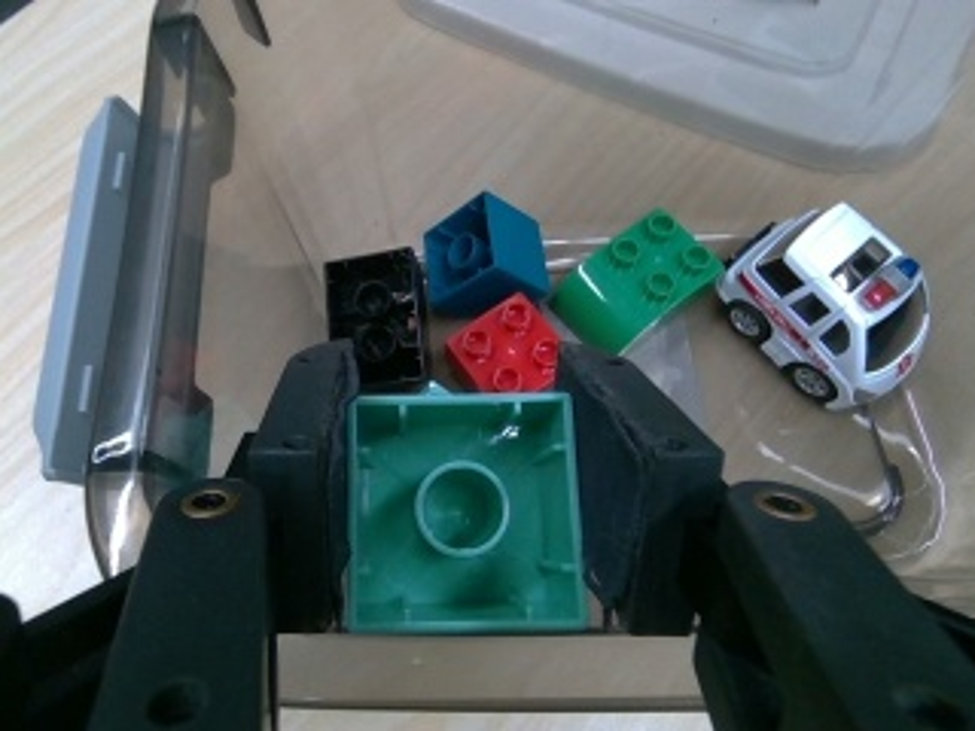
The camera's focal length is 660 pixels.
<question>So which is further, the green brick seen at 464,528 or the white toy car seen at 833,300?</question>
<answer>the white toy car</answer>
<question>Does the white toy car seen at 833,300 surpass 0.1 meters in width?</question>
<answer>no</answer>
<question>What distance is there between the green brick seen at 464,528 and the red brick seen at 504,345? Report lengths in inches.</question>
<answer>5.2 inches</answer>
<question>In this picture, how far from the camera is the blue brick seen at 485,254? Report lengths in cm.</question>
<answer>22.7 centimeters</answer>
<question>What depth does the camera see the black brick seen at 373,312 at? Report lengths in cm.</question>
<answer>22.5 centimeters</answer>
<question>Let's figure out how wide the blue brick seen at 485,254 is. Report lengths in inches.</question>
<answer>1.7 inches</answer>
